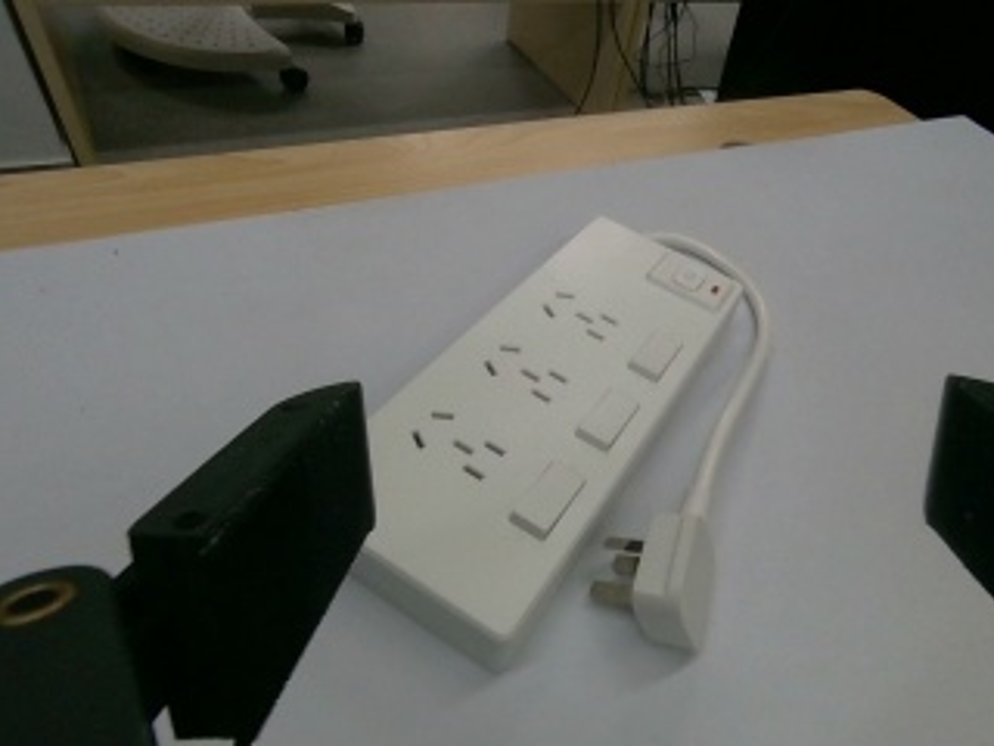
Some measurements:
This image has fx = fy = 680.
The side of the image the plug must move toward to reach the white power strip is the left.
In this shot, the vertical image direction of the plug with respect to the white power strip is down.
